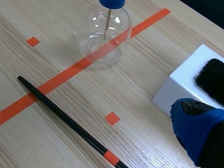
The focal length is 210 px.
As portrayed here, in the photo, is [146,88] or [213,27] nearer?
[146,88]

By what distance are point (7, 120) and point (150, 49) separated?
30.8cm

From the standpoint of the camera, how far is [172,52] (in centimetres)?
46.4

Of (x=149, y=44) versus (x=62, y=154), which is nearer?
(x=62, y=154)

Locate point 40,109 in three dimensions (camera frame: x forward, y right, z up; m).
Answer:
(0.333, -0.115, -0.042)

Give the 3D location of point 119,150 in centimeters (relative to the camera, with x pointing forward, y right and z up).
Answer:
(32.1, 1.1, -10.2)

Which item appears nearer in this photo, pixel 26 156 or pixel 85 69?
pixel 26 156

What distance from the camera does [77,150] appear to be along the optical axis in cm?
30.7

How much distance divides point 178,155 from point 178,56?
0.718 ft

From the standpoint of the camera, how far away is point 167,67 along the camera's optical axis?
17.17 inches

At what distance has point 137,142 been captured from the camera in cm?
33.3

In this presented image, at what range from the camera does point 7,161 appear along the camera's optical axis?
0.28 meters

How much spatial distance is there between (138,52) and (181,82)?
0.503 feet

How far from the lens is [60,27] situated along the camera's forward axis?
0.45 m

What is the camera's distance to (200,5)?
0.59 meters

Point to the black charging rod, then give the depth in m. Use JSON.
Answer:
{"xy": [92, 142], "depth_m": 0.296}

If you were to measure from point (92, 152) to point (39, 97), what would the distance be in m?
0.12

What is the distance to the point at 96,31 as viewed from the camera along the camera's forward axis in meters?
0.35
